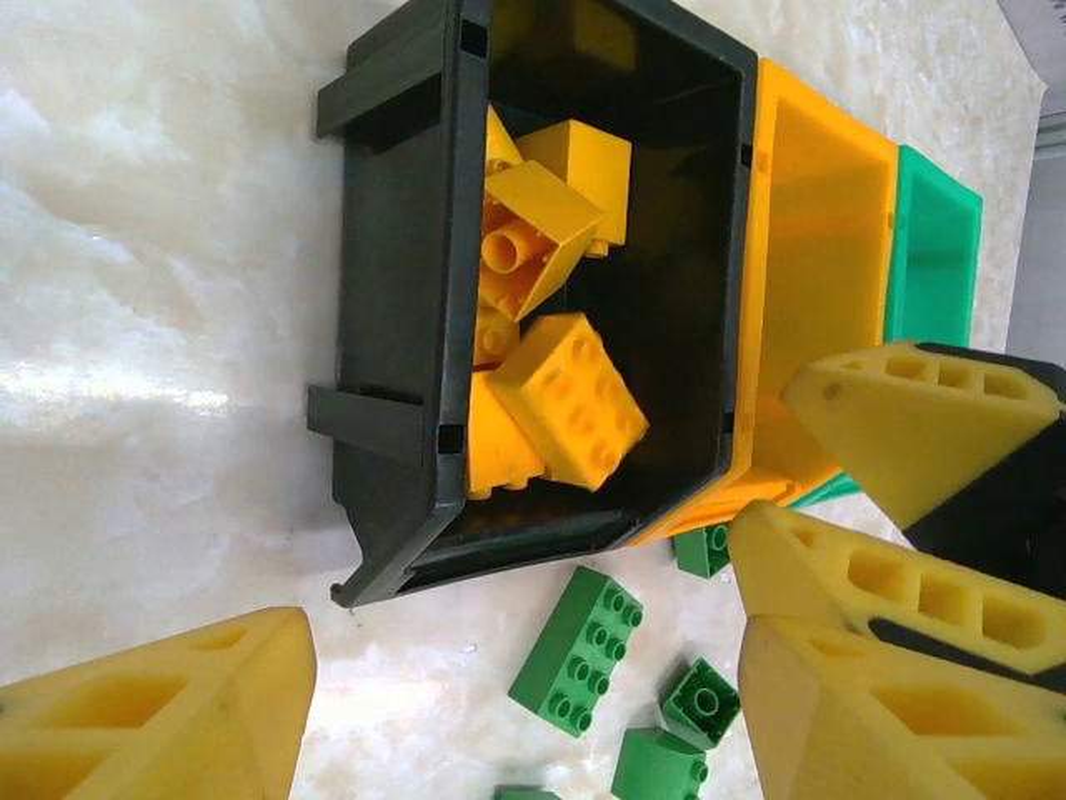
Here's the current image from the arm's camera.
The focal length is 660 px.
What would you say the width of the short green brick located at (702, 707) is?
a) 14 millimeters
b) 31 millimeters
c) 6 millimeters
b) 31 millimeters
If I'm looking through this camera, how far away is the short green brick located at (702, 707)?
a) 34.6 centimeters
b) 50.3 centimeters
a) 34.6 centimeters
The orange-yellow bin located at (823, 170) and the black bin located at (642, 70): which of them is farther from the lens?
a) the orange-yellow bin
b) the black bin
a) the orange-yellow bin
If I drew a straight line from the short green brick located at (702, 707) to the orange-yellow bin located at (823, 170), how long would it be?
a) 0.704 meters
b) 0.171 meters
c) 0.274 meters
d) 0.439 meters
c) 0.274 meters
